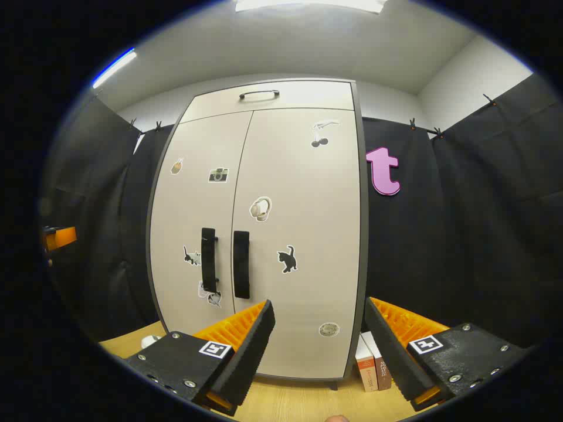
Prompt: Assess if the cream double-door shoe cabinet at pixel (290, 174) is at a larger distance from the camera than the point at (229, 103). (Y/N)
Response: N

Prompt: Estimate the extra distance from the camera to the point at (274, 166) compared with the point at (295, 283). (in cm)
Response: 5.4 cm

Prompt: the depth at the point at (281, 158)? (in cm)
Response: 39.7 cm

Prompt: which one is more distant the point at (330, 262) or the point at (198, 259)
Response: the point at (198, 259)

